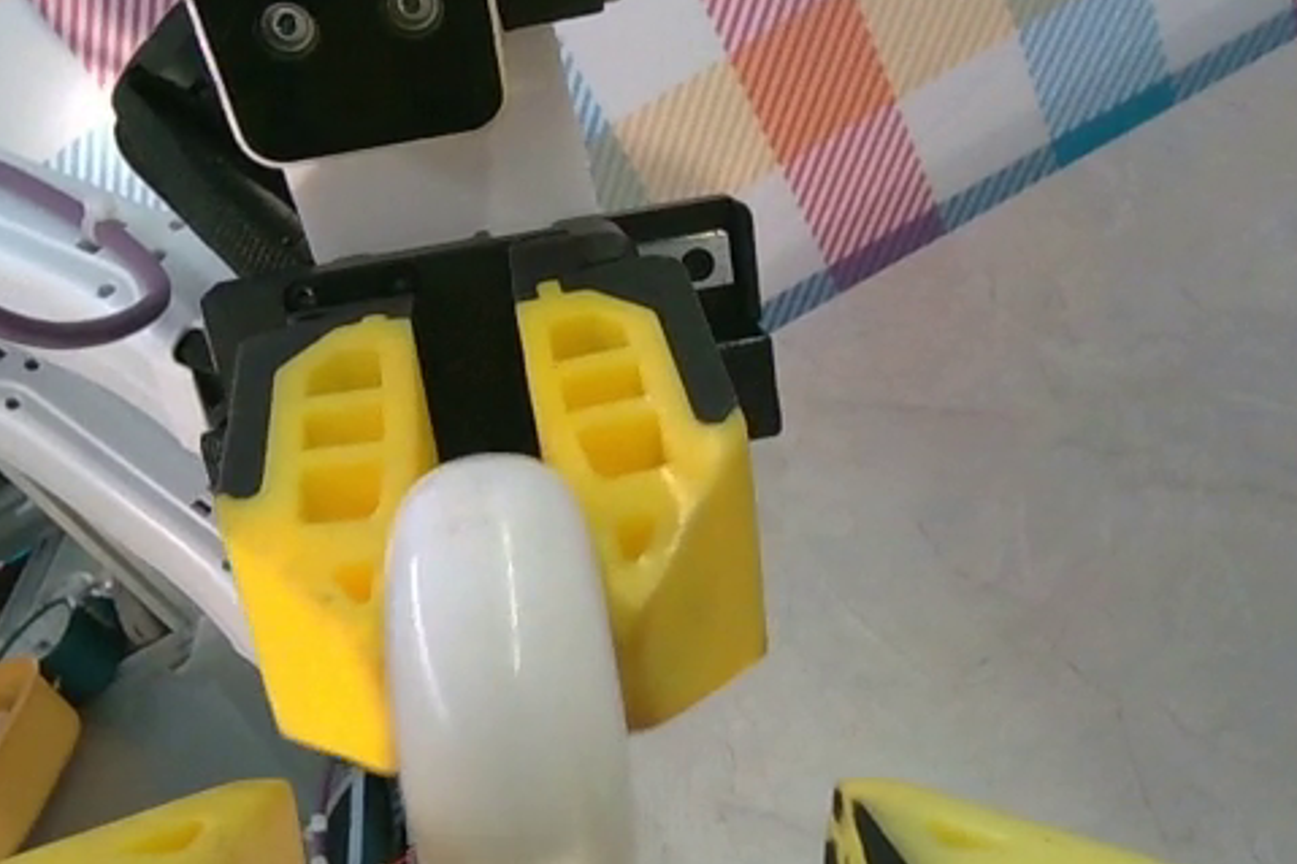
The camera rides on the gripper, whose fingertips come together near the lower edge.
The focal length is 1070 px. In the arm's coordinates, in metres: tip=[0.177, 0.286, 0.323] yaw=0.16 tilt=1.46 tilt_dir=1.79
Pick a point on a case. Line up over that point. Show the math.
Case: pixel (504, 702)
Spot straight below the gripper: (562, 835)
Offset right in the picture: about 0.000 m
Offset up in the picture: about 0.007 m
Picture right, in the arm's axes = (cos(yaw), sin(yaw)) = (cos(0.16), sin(0.16)) = (0.987, 0.159)
Picture up, in the arm's axes = (-sin(yaw), cos(yaw)) = (-0.159, 0.987)
Move = offset right * picture right + offset up * picture up = 0.000 * (0.987, 0.159) + 0.007 * (-0.159, 0.987) = (-0.001, 0.007) m
Target = tip + move = (0.177, 0.286) + (-0.001, 0.007) = (0.176, 0.293) m
Length of the move = sqrt((-0.001)^2 + 0.007^2) = 0.007 m
Lined up already (within 0.02 m)? 0.007 < 0.02, so yes
